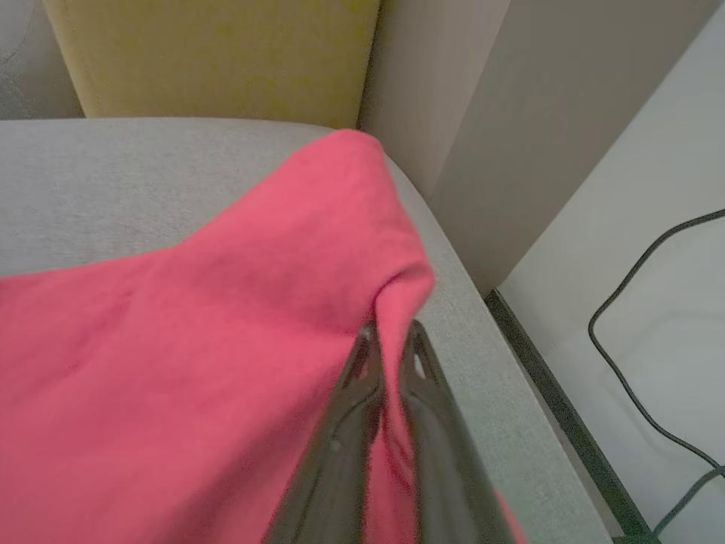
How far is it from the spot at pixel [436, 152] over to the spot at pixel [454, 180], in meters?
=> Around 0.035 meters.
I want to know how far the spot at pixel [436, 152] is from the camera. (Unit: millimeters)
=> Around 380 millimeters.
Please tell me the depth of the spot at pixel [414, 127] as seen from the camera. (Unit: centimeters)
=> Around 40.9 centimeters.
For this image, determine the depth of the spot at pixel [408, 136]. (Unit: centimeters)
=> Around 42.0 centimeters.
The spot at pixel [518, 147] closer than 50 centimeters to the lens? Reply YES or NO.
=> YES.
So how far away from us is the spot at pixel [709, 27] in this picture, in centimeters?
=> Around 33.6 centimeters.
